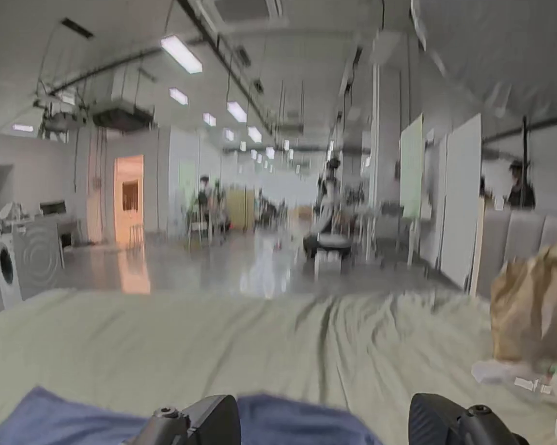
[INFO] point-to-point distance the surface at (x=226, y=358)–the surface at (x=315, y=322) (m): 0.28
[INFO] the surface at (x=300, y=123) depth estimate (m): 7.49
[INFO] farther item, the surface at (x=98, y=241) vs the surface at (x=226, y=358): surface at (x=98, y=241)
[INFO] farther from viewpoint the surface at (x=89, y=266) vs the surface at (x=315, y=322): surface at (x=89, y=266)
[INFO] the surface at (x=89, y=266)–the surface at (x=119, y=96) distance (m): 4.34
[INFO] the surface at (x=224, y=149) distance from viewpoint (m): 7.59
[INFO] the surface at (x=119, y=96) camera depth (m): 5.94
